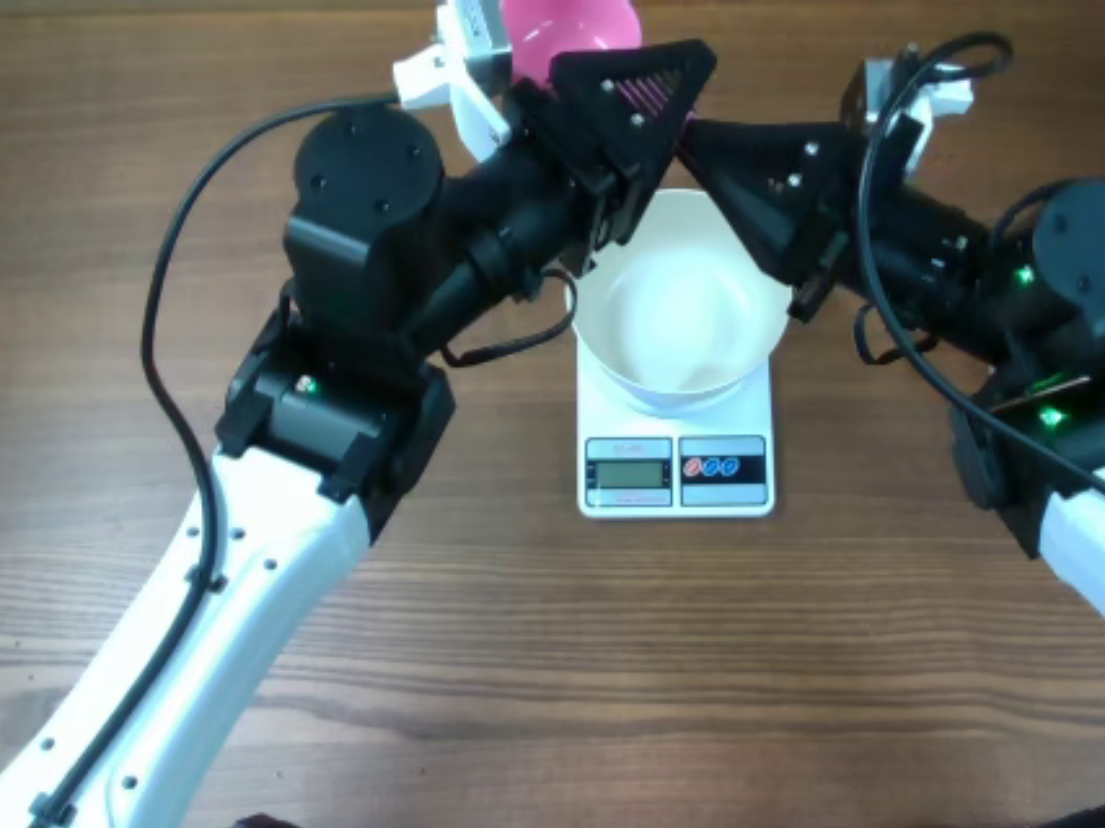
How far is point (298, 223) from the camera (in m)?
0.444
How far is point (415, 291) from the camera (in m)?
0.493
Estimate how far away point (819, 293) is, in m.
0.587
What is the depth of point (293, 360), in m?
0.505
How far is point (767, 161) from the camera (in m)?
0.592
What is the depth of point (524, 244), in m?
0.536
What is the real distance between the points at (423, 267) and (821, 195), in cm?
19.5
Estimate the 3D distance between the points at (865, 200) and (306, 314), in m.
0.249
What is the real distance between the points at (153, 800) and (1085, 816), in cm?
54.6
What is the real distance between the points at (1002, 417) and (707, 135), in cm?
19.6
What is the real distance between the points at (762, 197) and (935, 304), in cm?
9.7
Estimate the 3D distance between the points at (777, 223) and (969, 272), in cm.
9.5
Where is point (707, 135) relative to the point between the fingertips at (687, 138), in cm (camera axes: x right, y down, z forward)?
1.0, 0.0, -0.6
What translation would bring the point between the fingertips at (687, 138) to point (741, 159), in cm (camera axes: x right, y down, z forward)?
2.8, 0.8, 0.8
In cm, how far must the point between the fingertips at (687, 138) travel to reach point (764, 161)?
4.1
